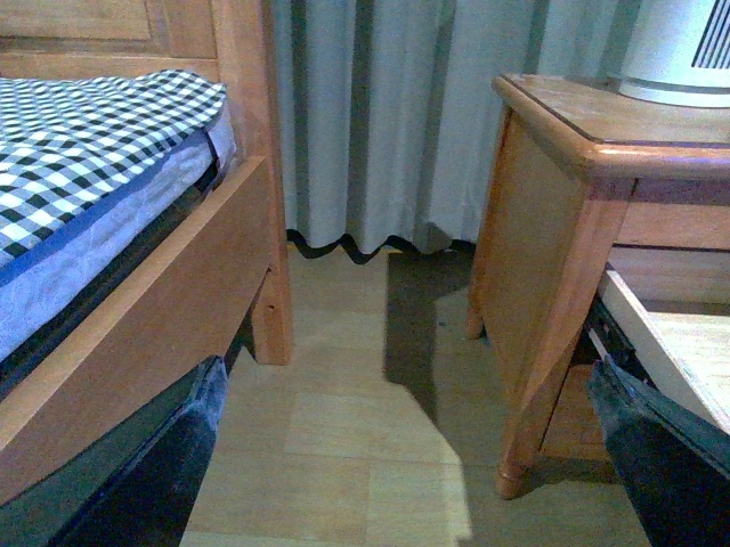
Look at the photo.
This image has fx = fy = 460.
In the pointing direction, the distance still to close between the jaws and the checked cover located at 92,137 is 10.7 inches.
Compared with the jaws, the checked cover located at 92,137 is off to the left.
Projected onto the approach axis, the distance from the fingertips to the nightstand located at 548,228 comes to 14.3 inches.
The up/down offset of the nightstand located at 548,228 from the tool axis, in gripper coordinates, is 4.8 inches down.
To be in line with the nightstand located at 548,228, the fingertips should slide 7.3 inches right.
